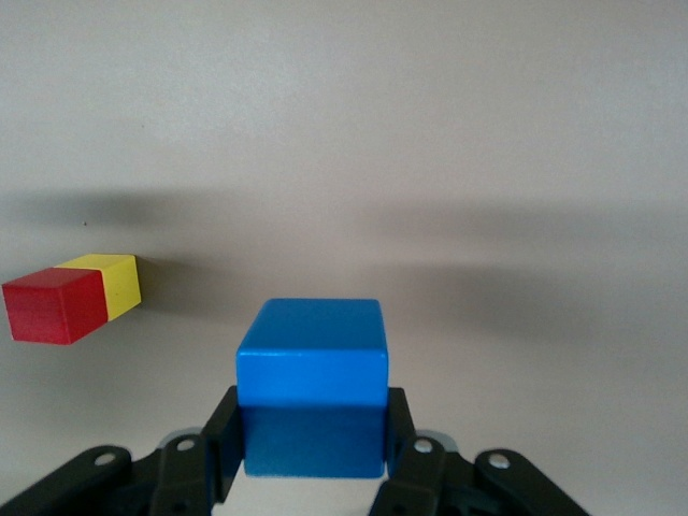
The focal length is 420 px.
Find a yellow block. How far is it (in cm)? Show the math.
Position in the image: (113, 283)
Edge pixels: (91, 254), (136, 305)
Apparent size = √((136 − 91)² + (305 − 254)²) = 68 px
True size ≈ 6.4 cm
Distance = focal length × true size ÷ apparent size = 420 × 6.4 ÷ 68 = 39.5 cm
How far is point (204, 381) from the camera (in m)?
0.43
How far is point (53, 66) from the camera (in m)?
0.36
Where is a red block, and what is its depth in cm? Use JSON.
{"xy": [53, 307], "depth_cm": 31.4}
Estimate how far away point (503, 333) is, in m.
0.38
